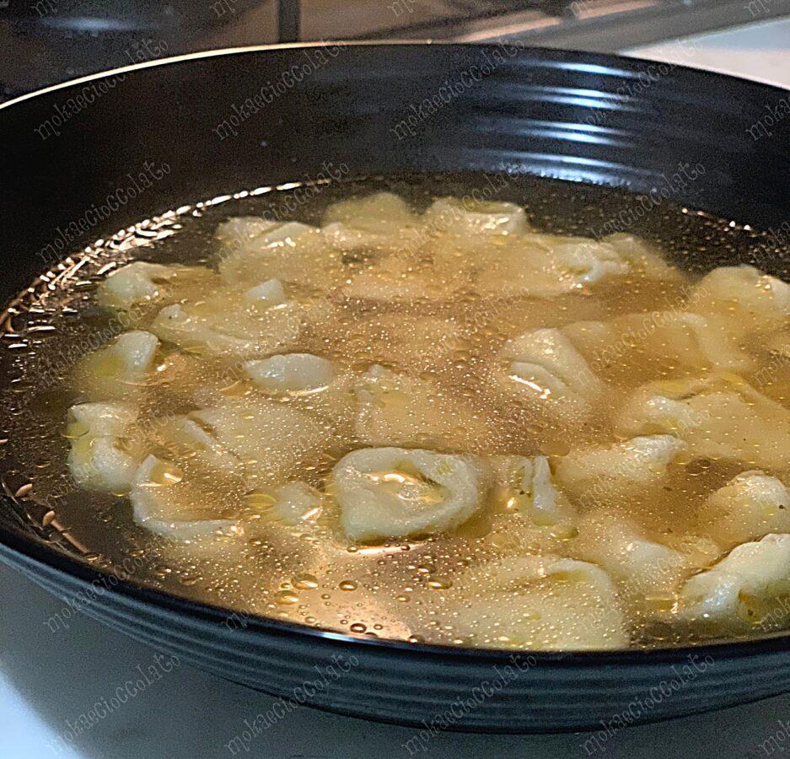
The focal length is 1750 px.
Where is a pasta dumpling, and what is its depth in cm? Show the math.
Location: (540, 606)
Edge pixels: (452, 600), (620, 610)
Apparent size = √((620 − 452)² + (610 − 600)²) = 168 px
Physical size ≈ 3.4 cm
Distance from the camera = focal length × physical size / apparent size = 1750 × 3.4 / 168 = 35.4 cm
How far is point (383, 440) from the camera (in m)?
0.400
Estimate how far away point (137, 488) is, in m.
0.380
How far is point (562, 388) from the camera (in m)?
0.421
